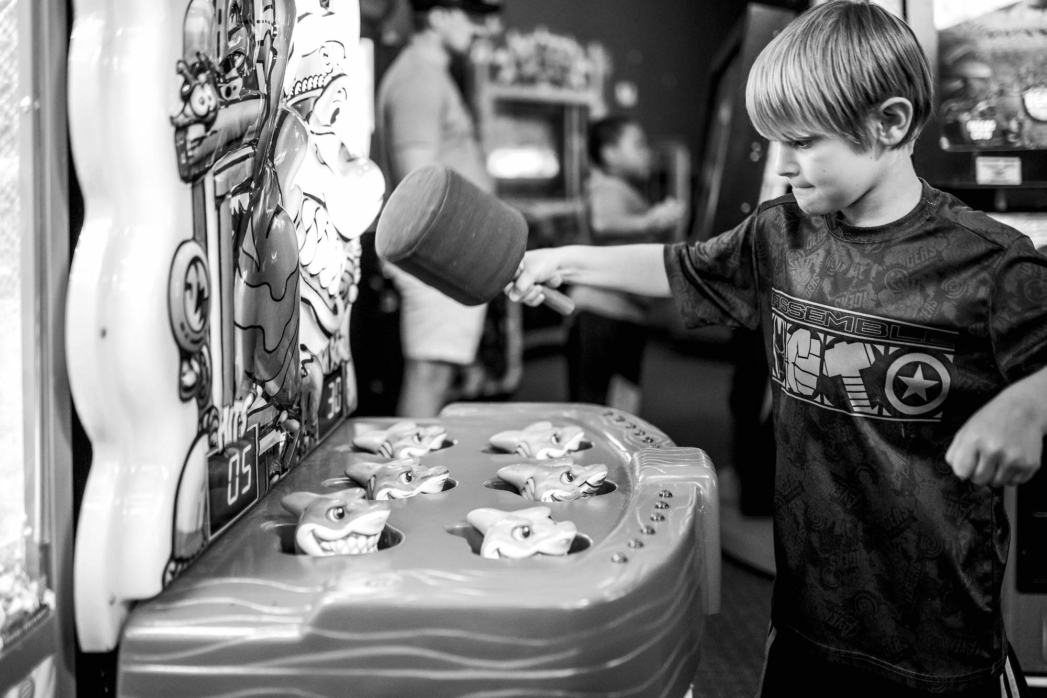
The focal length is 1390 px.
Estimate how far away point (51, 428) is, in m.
1.408
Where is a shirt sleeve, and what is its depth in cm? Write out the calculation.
Pixel: (716, 279)
Endpoints: (705, 325), (754, 213)
Span in pixels = √((754 − 705)² + (325 − 213)²) = 122 px
Actual span ≈ 16.1 cm
Depth = focal length × actual span / span in pixels = 1390 × 16.1 / 122 = 183.4 cm
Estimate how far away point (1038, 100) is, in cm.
245.9
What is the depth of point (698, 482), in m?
1.646
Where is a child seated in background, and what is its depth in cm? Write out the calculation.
Pixel: (605, 309)
Endpoints: (603, 403), (628, 119)
Span in pixels = √((628 − 603)² + (403 − 119)²) = 285 px
Actual span ≈ 80.8 cm
Depth = focal length × actual span / span in pixels = 1390 × 80.8 / 285 = 394.1 cm
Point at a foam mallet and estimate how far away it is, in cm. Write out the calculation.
Pixel: (454, 238)
Endpoints: (389, 198), (574, 307)
Span in pixels = √((574 − 389)² + (307 − 198)²) = 215 px
Actual span ≈ 25.8 cm
Depth = focal length × actual span / span in pixels = 1390 × 25.8 / 215 = 166.8 cm
